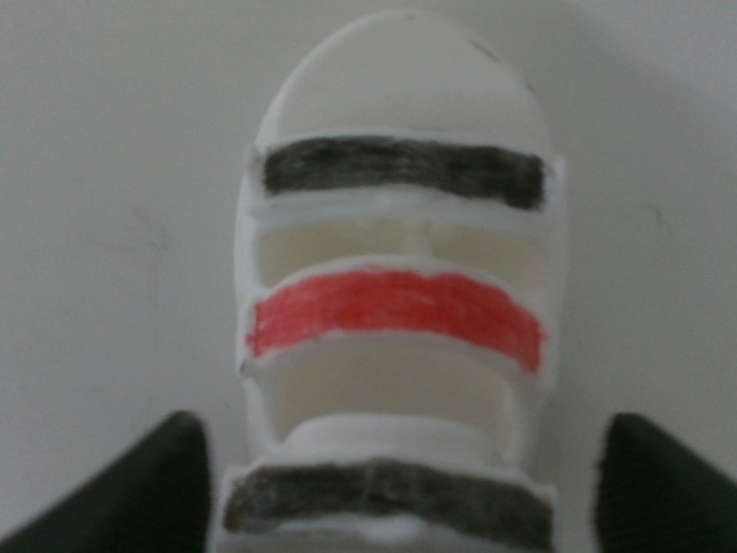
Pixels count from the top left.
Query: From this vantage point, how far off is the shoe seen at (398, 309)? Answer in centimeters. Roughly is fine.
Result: I'd estimate 9 centimeters.
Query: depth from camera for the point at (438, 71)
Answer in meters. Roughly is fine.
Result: It's about 0.11 meters away.
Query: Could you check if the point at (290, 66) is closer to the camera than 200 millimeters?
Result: Yep
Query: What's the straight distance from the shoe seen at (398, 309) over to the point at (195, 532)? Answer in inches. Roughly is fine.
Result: Around 2 inches, point to point.
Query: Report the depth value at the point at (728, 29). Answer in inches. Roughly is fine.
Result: About 6 inches from the camera.
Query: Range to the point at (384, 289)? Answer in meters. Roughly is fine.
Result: About 0.09 meters.
